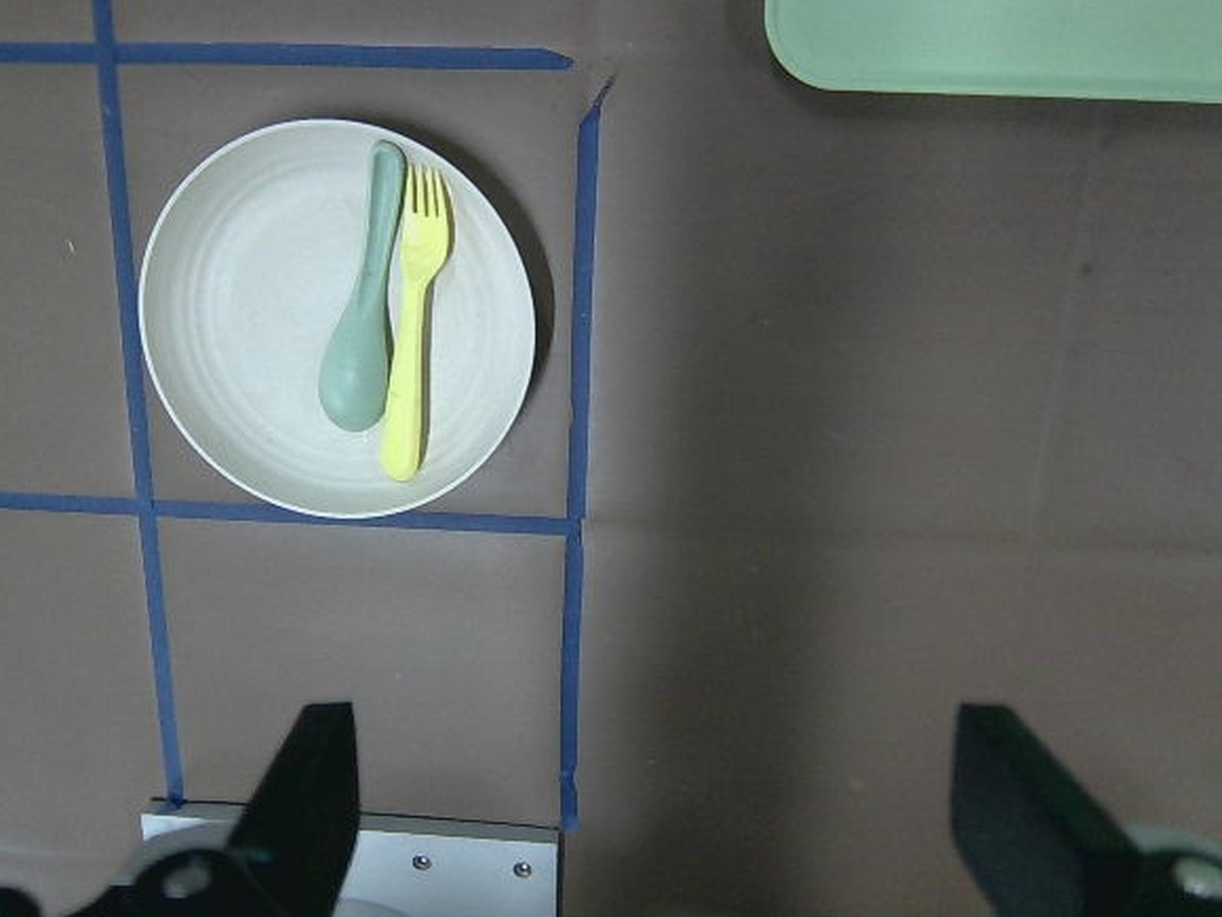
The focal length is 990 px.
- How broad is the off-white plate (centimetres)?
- around 20.2 cm
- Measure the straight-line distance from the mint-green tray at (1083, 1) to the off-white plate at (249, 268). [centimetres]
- around 41.9 cm
